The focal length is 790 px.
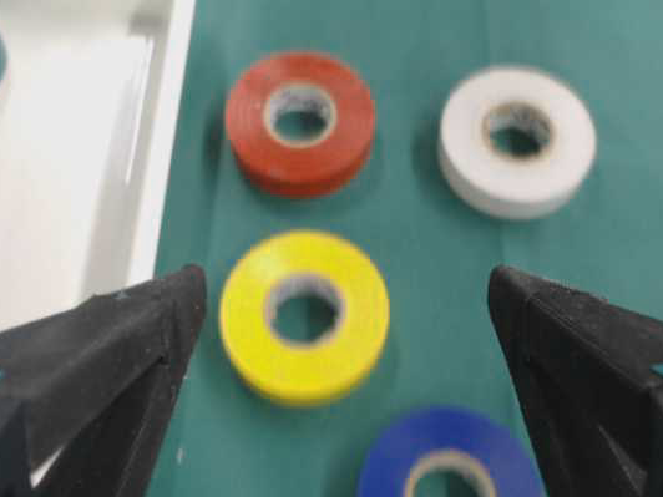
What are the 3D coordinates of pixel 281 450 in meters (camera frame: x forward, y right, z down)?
(0.340, -0.022, 0.086)

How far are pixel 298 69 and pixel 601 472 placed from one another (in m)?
0.309

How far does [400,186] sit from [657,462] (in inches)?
12.18

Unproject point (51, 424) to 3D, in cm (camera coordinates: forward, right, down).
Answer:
(9.9, -3.5, 2.2)

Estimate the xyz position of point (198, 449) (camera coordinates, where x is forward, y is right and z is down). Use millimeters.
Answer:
(339, -57, 86)

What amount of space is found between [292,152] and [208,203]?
4.8 centimetres

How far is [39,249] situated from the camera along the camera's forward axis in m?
0.374

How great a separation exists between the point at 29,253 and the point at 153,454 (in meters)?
0.261

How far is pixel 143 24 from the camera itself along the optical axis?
0.432m

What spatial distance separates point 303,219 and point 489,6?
0.169 meters

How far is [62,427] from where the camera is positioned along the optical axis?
4.01 inches

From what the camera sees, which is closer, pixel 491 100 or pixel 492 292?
pixel 492 292

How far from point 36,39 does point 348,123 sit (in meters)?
0.178

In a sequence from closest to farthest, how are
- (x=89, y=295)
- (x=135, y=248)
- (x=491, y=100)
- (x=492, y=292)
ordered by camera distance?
(x=492, y=292)
(x=135, y=248)
(x=89, y=295)
(x=491, y=100)

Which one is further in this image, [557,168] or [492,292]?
[557,168]

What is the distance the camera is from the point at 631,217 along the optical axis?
39.2cm

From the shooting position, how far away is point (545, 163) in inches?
15.03

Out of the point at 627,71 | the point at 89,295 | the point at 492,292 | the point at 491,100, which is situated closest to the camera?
the point at 492,292

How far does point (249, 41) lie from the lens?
0.430 m

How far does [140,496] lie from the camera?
0.132 metres

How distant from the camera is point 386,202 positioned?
15.43 inches

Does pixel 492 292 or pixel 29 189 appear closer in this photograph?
pixel 492 292

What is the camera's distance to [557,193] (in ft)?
1.231
